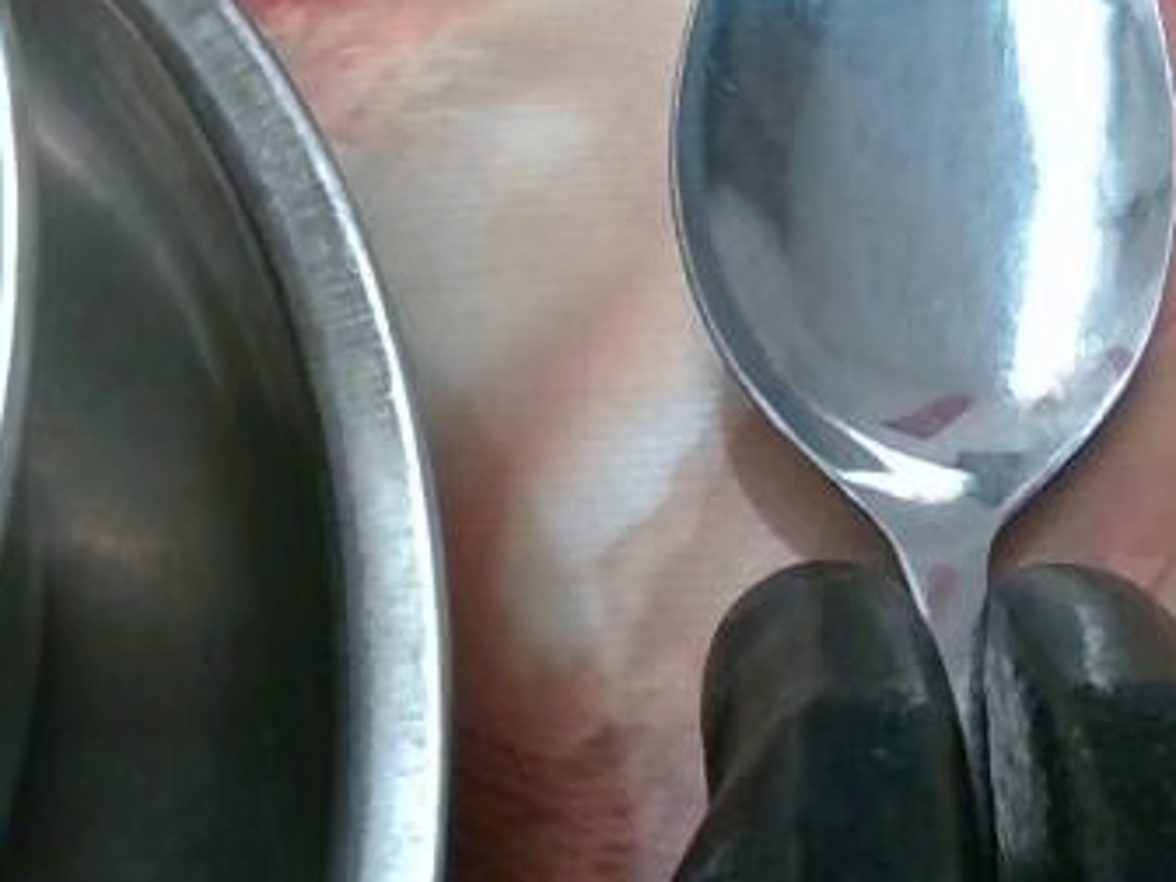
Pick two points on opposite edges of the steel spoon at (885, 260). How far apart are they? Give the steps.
Real size ≈ 4.2 cm
Endpoints: (684, 260), (1167, 260)
Apparent size = 1167 − 684 = 483 px
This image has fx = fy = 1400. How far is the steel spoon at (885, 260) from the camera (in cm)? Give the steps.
Distance = focal length × real size ÷ apparent size = 1400 × 4.2 ÷ 483 = 12.2 cm
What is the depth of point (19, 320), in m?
0.07
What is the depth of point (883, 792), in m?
0.07
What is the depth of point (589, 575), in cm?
11.0
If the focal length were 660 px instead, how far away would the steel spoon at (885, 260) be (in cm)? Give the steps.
Distance = focal length × real size ÷ apparent size = 660 × 4.2 ÷ 483 = 5.7 cm
